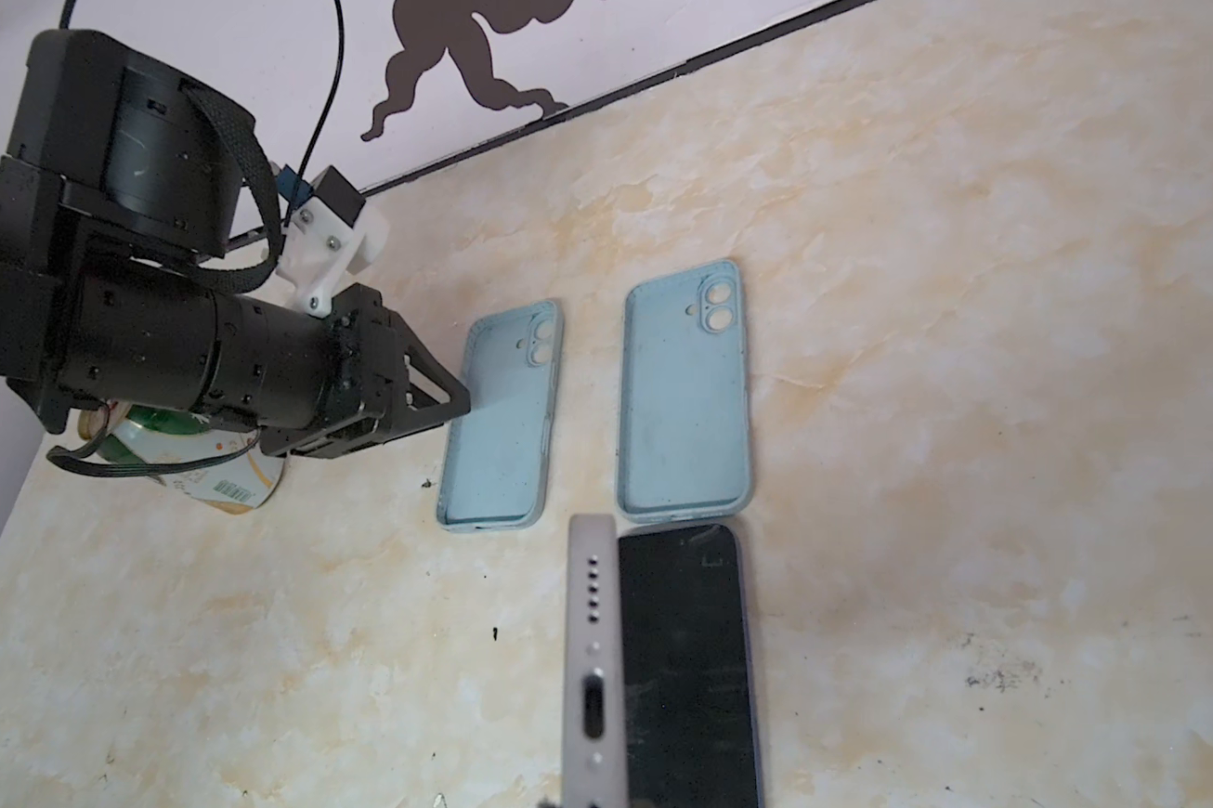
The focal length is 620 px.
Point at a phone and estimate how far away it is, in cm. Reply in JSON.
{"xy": [690, 708], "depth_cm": 28.6}
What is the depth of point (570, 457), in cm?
37.8
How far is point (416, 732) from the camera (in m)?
0.349
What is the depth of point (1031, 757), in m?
0.237
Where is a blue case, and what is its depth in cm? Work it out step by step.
Position in the image: (684, 383)
Opposite edges: (621, 394), (745, 389)
Size in the image = √((745 − 621)² + (394 − 389)²) = 124 px
Physical size ≈ 7.3 cm
Depth = focal length × physical size ÷ size in the image = 620 × 7.3 ÷ 124 = 36.5 cm
